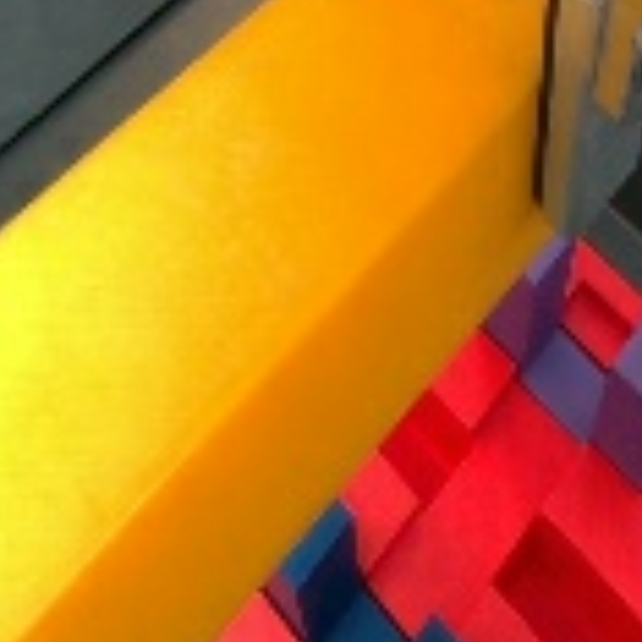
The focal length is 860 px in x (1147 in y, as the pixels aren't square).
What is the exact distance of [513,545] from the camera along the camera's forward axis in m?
0.376

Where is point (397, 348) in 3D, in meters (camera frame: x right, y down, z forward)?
(0.011, 0.003, 0.121)

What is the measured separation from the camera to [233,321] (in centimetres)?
10.3

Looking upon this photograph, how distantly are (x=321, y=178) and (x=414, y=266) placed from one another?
15 mm

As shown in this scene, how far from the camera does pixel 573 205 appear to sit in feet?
0.394

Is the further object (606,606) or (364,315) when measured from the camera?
(606,606)

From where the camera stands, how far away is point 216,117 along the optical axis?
0.118 meters

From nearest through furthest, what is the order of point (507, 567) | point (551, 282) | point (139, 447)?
point (139, 447), point (551, 282), point (507, 567)

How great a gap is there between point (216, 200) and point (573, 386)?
31.9 centimetres

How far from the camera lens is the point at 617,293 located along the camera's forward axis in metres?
0.405

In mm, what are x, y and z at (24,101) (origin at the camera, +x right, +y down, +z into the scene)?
(-178, -101, 544)

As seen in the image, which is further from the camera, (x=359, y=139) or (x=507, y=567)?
(x=507, y=567)

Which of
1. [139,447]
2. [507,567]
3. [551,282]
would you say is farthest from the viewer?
[507,567]

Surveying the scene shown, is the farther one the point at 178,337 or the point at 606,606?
the point at 606,606

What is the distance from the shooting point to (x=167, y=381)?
0.101 meters

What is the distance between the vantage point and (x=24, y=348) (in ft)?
0.343

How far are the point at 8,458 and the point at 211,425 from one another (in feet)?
0.072

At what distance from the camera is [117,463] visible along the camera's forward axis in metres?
0.097

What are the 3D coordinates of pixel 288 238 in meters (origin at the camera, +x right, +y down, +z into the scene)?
(-0.004, -0.008, 0.108)

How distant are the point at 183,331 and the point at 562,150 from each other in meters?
0.054

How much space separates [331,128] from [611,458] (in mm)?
293

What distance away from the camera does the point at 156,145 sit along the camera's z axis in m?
0.116

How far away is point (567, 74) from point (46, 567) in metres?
0.074
